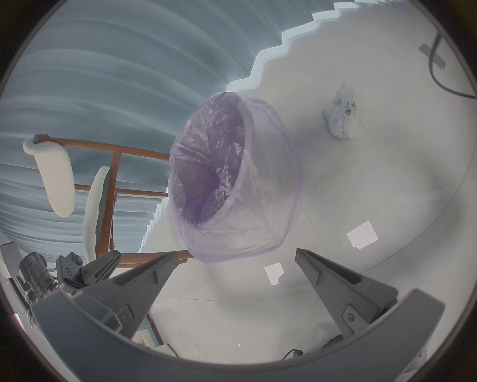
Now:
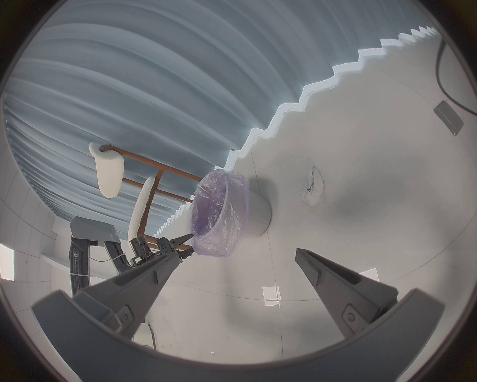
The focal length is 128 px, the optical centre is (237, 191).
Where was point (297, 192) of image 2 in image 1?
[320, 130]
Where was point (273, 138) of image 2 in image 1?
[259, 88]
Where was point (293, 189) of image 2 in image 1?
[313, 128]
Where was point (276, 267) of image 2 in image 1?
[326, 238]
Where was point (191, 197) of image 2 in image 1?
[167, 190]
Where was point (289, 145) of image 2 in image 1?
[286, 84]
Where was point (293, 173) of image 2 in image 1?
[306, 111]
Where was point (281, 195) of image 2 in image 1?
[299, 139]
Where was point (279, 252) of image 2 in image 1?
[324, 215]
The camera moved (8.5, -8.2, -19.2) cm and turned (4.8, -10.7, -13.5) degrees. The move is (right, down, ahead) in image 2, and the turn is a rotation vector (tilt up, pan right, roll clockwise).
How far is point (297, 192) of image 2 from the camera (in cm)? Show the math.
Match in image 1: (320, 130)
Lens distortion: too large to triangulate
Estimated depth ≈ 43.6 cm
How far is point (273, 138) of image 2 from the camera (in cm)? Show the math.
Match in image 1: (259, 88)
Lens distortion: too large to triangulate
Estimated depth ≈ 61.8 cm
